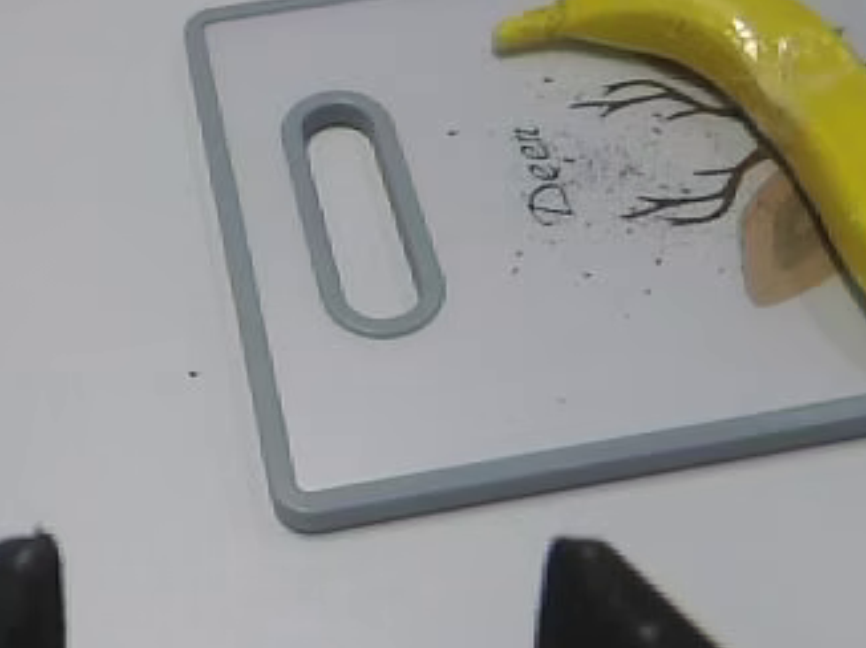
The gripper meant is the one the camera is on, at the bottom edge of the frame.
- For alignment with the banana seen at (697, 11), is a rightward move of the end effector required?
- Yes.
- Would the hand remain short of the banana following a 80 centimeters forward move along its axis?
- No.
